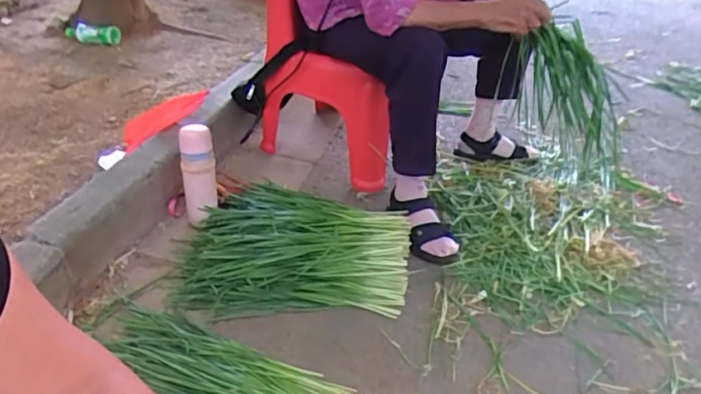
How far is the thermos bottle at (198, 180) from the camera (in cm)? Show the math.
Endpoints: (190, 124), (197, 224)
Actual size: about 21.5 cm
Apparent size = sqrt((197 - 190)^2 + (224 - 124)^2) = 100 px
Focal length: about 550 px
Depth = focal length * actual size / apparent size = 550 * 21.5 / 100 = 118.2 cm
